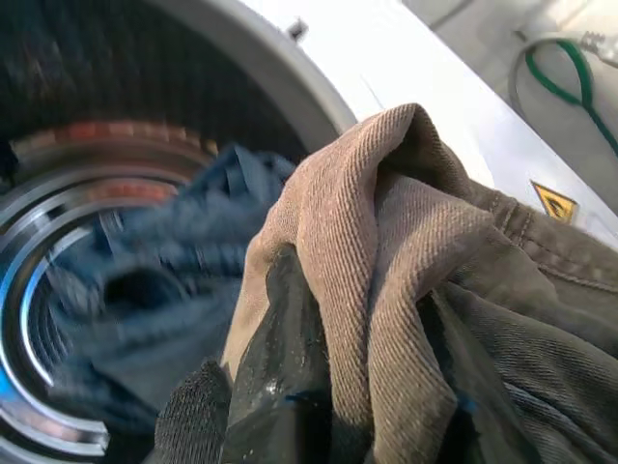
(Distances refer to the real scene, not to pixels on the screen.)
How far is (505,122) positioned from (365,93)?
0.12 m

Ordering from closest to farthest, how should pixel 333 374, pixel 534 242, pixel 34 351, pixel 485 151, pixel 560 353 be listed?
pixel 333 374
pixel 560 353
pixel 534 242
pixel 485 151
pixel 34 351

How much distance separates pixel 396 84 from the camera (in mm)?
315

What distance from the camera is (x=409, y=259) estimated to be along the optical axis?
0.06 m

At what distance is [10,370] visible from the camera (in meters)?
0.54

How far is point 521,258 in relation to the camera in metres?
0.12

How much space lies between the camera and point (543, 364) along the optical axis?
3.27 inches

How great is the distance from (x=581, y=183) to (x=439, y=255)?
0.32m

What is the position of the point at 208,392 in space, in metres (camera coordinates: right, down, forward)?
(-0.024, 0.038, 0.091)

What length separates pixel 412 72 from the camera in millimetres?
319

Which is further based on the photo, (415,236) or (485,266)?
(485,266)

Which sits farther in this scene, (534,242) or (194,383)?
(534,242)

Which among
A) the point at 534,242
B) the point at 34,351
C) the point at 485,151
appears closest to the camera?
the point at 534,242

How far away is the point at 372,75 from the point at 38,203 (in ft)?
1.94

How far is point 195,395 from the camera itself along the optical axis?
0.09m

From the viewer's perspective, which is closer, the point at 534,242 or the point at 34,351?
the point at 534,242

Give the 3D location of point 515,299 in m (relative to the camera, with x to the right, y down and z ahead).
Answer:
(0.054, 0.018, 0.104)

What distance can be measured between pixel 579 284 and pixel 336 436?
12.3cm

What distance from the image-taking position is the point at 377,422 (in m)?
0.06

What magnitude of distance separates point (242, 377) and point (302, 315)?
1.4cm

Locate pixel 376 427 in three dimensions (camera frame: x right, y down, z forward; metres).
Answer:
(0.009, 0.027, 0.055)

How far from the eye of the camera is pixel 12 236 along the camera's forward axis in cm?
61.0

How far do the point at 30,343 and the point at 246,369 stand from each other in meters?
0.65
